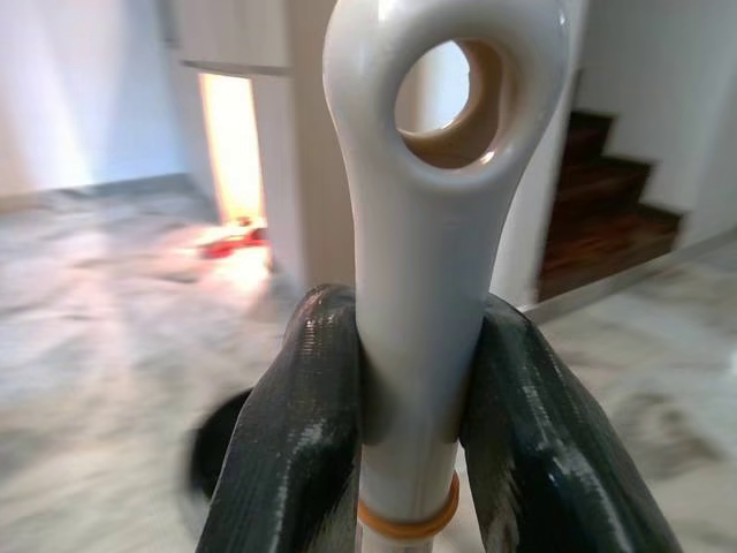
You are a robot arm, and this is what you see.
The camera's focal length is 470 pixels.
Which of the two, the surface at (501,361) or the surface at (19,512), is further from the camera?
The surface at (19,512)
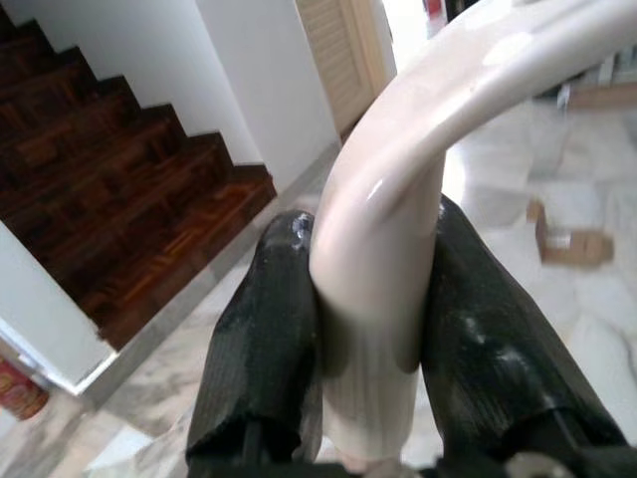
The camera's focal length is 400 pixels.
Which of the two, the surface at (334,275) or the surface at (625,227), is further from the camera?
The surface at (625,227)
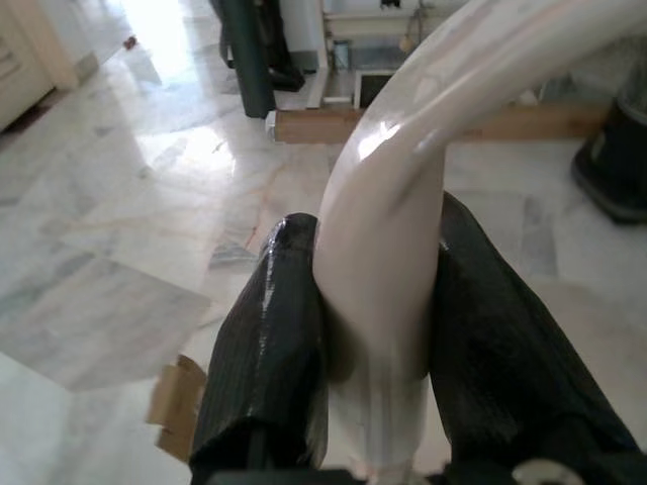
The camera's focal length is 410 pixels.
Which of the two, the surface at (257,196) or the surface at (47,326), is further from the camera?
The surface at (257,196)
